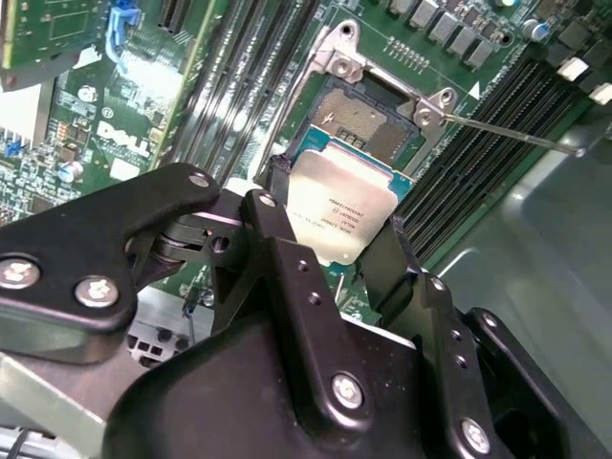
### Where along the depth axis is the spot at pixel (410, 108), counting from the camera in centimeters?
Roughly 17.8 centimeters.

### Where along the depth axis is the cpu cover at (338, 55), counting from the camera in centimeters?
Roughly 16.4 centimeters.

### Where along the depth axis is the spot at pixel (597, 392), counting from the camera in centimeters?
Roughly 13.1 centimeters.

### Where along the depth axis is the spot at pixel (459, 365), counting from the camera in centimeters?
Roughly 8.6 centimeters.

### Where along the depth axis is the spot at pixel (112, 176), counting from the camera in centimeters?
Roughly 20.2 centimeters.

